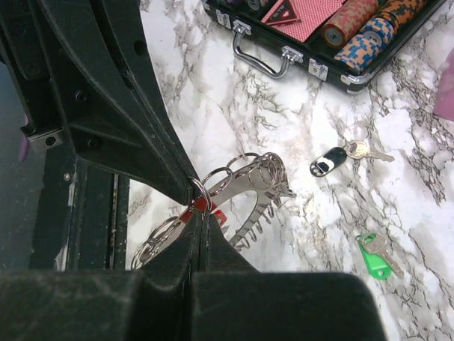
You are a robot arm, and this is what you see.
**What direction should the gripper shift laterally to get closer to the green-capped key @ (378, 267)?**
right

**For the silver key @ (357, 149) to end up horizontally centred in the image, which way sideways does it need to move?**
left

**Looking at the image, is the red tag @ (285, 14) to the left or to the right of the gripper's fingertips?**
right

**Assess: does a 0.06 metres forward motion of the gripper take the fingertips past the green-capped key @ (378, 267)? Answer yes or no.**
yes

